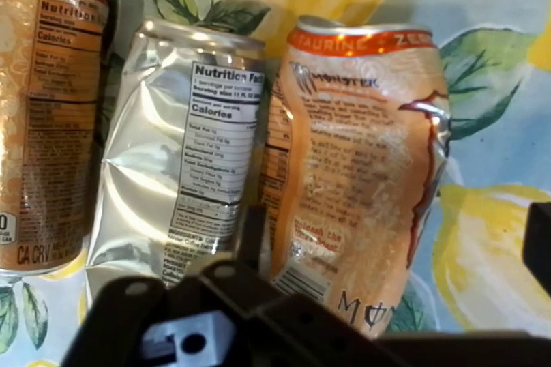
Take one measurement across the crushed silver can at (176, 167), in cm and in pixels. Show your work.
True size ~ 6.5 cm
Endpoints: (103, 155), (248, 180)
Size in the image = sqrt((248 - 103)**2 + (180 - 155)**2) = 147 px
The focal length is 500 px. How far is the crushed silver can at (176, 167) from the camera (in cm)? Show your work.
Distance = focal length * true size / size in the image = 500 * 6.5 / 147 = 22.1 cm
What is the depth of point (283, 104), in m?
0.219
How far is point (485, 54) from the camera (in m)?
0.205
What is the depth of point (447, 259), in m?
0.220
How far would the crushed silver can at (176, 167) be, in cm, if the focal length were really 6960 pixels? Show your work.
Distance = focal length * true size / size in the image = 6960 * 6.5 / 147 = 307.8 cm
